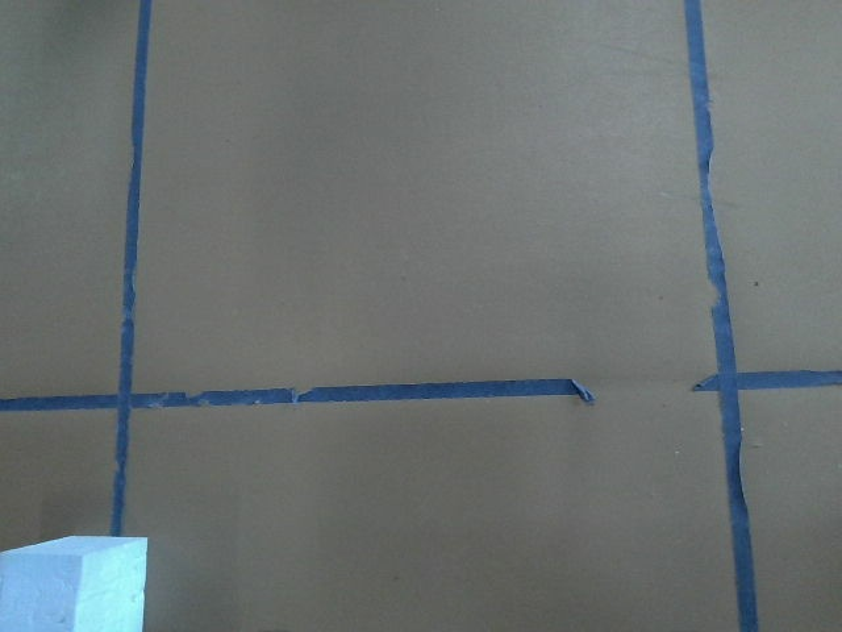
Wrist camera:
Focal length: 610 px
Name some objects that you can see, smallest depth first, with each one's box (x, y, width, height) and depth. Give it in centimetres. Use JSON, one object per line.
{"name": "light blue cube", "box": [0, 536, 147, 96], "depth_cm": 34.9}
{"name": "blue tape strip", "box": [693, 370, 149, 21], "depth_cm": 35.1}
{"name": "blue tape strip", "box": [685, 0, 74, 632], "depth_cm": 36.2}
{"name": "blue tape strip", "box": [0, 379, 596, 33], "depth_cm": 37.7}

